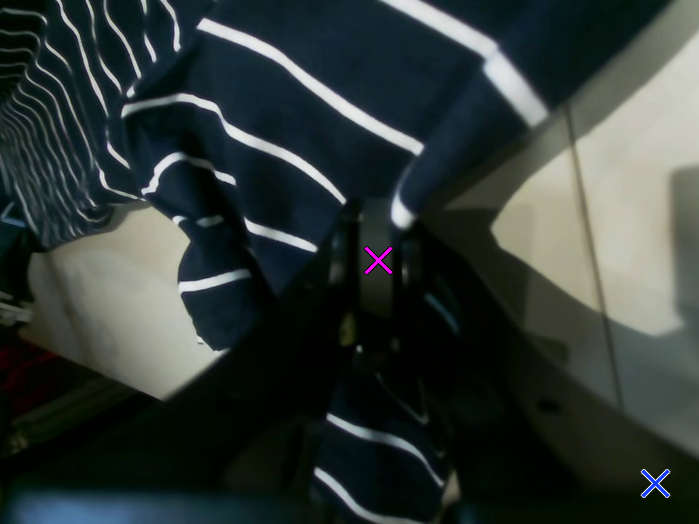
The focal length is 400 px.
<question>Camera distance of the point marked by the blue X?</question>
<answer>4.3 centimetres.</answer>
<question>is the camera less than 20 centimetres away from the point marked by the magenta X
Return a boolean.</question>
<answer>True</answer>
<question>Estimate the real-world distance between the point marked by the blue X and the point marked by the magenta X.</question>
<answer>6.4 centimetres.</answer>
